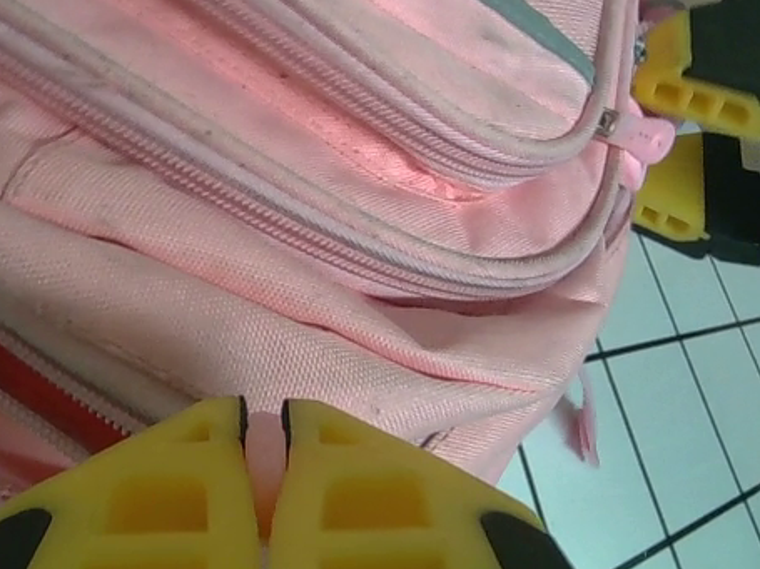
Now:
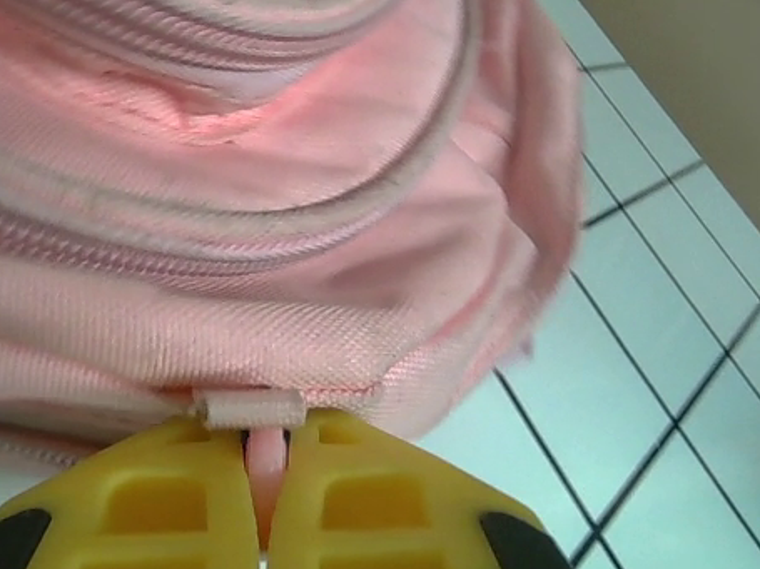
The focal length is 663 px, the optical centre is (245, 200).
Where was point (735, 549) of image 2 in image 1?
out of view
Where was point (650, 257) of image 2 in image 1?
[693, 391]
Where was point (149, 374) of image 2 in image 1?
[311, 394]
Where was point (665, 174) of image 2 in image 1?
[736, 318]
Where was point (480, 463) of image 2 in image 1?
hidden
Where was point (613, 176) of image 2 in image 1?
[681, 308]
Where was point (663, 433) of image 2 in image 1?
[655, 545]
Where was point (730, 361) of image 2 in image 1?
[744, 505]
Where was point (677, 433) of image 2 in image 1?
[668, 549]
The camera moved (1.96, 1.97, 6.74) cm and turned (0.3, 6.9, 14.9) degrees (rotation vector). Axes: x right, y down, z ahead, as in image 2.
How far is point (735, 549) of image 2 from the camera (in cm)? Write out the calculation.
Match in image 1: out of view, so can't triangulate
Depth ≈ 28.7 cm
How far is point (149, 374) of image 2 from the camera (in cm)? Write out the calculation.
Match in image 1: (311, 394)
Lens distortion: small
Without the rotation = (311, 394) rotated by (-0.3, -6.9, -14.9) degrees = (280, 383)
Parallax in x = 280 − 149 = 131 px
Pixels from centre = 280 − 245 = 35 px
Depth = (focal length × move right − pixels from centre × move ahead) / parallax = (663 × 1.96 − 35 × 6.74) / 131 = (1299.48 − 235.9) / 131 = 1063.58 / 131 = 8.1 cm
